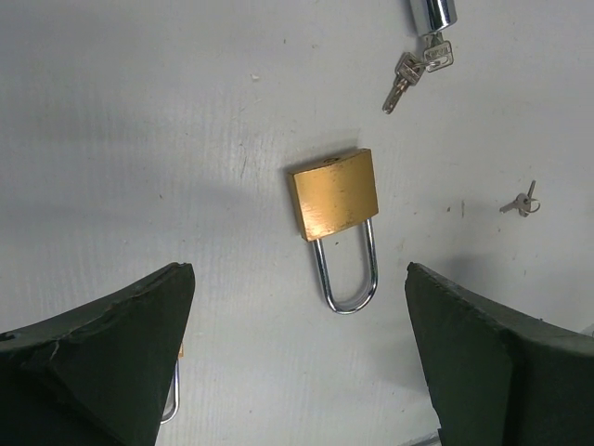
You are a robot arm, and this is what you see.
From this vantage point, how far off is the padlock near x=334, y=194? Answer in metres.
0.225
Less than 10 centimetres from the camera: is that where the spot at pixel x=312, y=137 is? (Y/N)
N
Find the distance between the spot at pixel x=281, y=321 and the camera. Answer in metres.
0.251
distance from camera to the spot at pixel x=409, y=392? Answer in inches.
13.1
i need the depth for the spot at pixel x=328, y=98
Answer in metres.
0.224
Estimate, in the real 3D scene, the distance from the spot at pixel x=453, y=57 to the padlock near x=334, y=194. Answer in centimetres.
13.7
